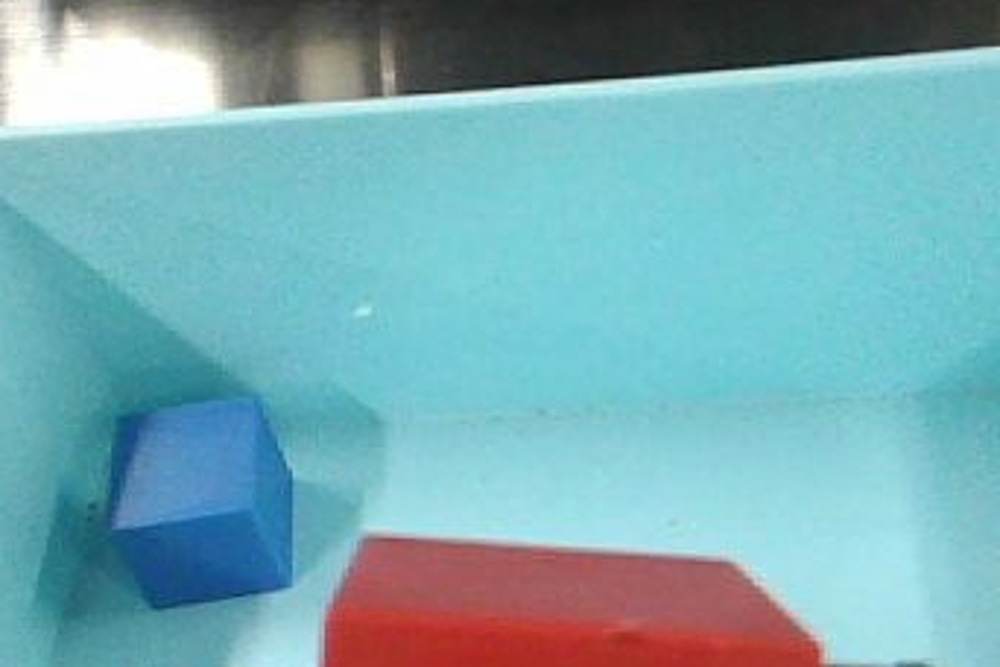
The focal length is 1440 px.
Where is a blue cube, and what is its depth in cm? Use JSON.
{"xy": [197, 469], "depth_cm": 32.9}
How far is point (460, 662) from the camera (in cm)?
9.4
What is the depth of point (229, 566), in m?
0.337
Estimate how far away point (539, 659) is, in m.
0.094
